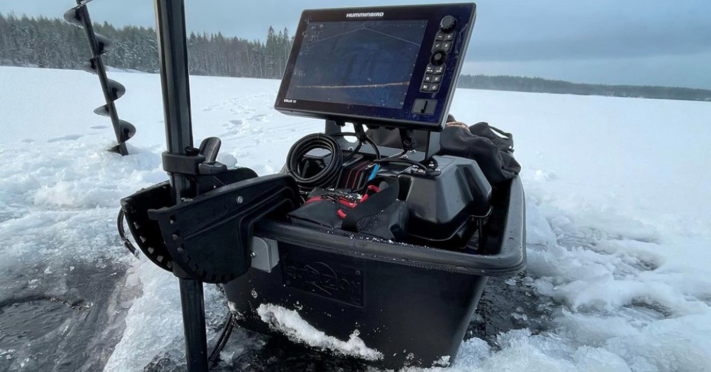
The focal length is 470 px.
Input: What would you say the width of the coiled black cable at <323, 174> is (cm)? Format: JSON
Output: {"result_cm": 12.0}
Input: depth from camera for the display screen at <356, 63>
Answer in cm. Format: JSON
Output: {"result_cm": 89.6}
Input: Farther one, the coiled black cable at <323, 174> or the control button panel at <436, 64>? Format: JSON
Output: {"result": "coiled black cable"}
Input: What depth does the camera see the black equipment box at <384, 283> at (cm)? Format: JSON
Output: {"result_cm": 69.1}
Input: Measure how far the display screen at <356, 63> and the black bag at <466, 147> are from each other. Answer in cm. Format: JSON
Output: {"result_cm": 44.4}
